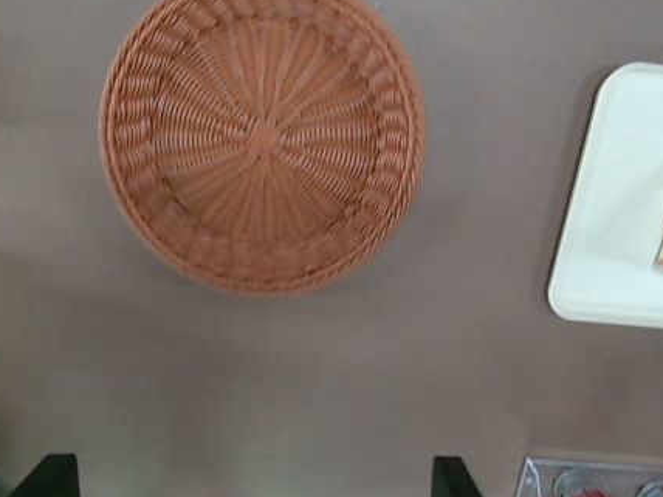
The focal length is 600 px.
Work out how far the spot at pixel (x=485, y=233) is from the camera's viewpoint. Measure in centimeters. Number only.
63.7
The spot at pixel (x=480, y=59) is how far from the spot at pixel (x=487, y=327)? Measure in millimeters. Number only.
283
